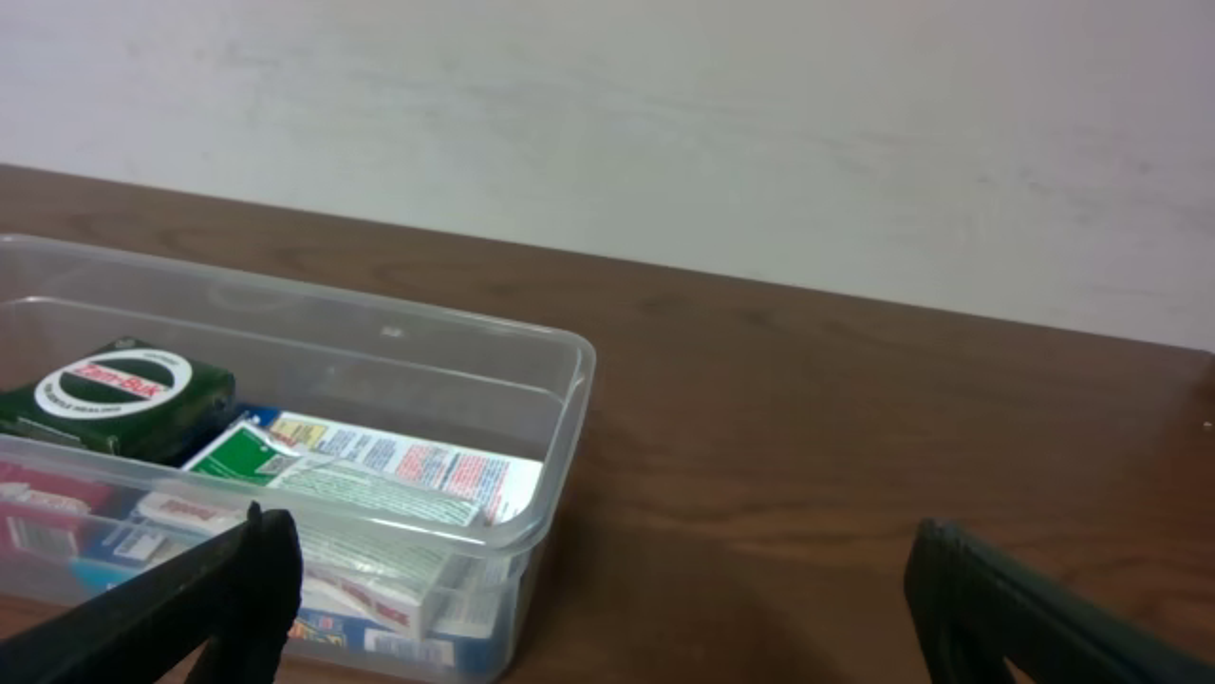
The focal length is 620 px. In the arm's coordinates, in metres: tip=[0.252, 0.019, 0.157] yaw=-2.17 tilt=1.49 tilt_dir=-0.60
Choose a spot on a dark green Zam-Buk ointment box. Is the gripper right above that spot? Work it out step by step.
Dark green Zam-Buk ointment box: pixel (133, 401)
Going straight down, the gripper lands: below the image
Error right in the image ≈ -0.199 m
Error up in the image ≈ 0.151 m
Image right, in the arm's axes = (cos(yaw), sin(yaw)) = (cos(-2.17), sin(-2.17)) = (-0.564, -0.826)
Image up, in the arm's axes = (-sin(yaw), cos(yaw)) = (0.826, -0.564)
Move = error right × image right + error up × image up = -0.199 × (-0.564, -0.826) + 0.151 × (0.826, -0.564) = (0.237, 0.079) m
Goal = tip + move = (0.252, 0.019) + (0.237, 0.079) = (0.489, 0.098) m
Length of the move = √(0.237² + 0.079²) = 0.250 m
Lined up (within 0.02 m)? 0.250 ≥ 0.02, so no
